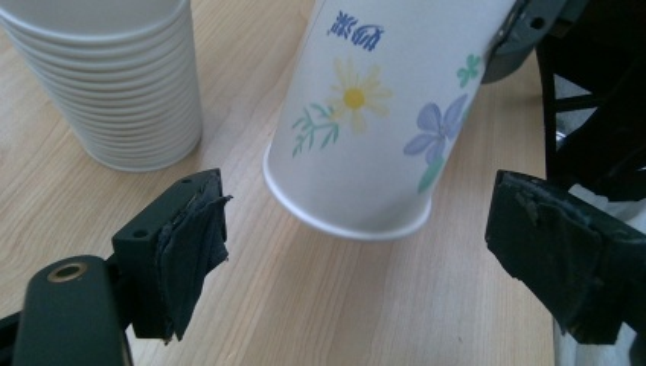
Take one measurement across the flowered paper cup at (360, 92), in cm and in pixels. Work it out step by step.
Real span: about 5.0 cm
Opposite edges: (297, 67), (457, 131)
Span in pixels = sqrt((457 - 297)^2 + (131 - 67)^2) = 172 px
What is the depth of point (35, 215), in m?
0.173
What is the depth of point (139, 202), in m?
0.190
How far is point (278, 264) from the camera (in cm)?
19.2
